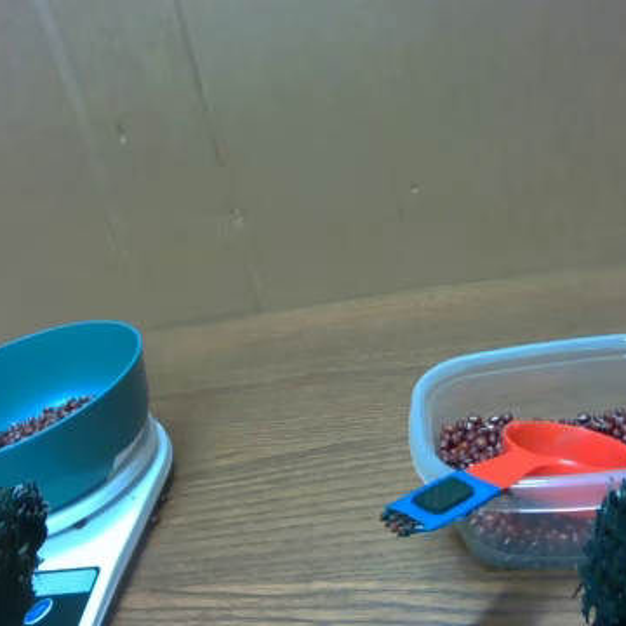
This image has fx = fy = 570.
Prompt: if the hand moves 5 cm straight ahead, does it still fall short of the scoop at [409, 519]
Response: yes

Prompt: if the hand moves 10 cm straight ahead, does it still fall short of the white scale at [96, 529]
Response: yes

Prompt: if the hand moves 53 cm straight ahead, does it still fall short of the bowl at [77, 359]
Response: no

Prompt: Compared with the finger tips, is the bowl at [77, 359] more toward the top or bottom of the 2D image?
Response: top

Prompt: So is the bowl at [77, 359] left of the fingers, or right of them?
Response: left

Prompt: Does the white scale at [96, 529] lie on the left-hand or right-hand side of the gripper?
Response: left

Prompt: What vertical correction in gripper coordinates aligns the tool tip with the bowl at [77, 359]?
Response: down: 15.0 cm

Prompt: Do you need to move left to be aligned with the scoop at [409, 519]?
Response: no

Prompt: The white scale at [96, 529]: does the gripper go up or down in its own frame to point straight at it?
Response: down

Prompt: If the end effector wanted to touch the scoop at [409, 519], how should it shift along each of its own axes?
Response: right: 3.2 cm, down: 8.7 cm and forward: 8.8 cm

